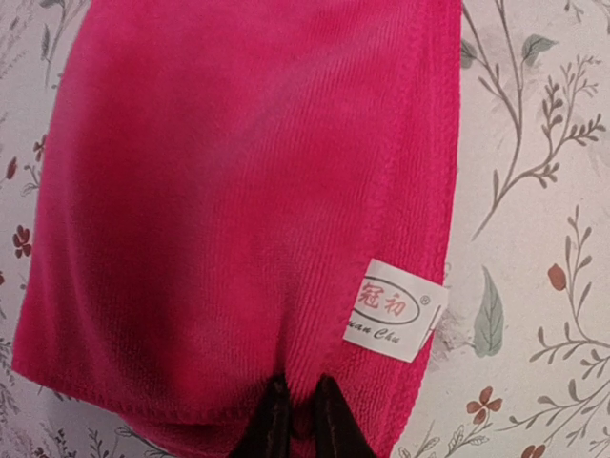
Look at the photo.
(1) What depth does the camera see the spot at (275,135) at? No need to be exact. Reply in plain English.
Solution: I'd say 9 centimeters.
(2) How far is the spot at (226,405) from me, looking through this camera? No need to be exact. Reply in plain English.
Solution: It's about 9 centimeters away.
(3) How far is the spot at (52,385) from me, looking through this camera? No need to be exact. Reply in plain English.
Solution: The spot at (52,385) sits about 10 centimeters away.
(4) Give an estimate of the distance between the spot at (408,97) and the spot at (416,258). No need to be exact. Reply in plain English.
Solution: My estimate is 5 centimeters.
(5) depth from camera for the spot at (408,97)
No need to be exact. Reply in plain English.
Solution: Its depth is about 9 centimeters.
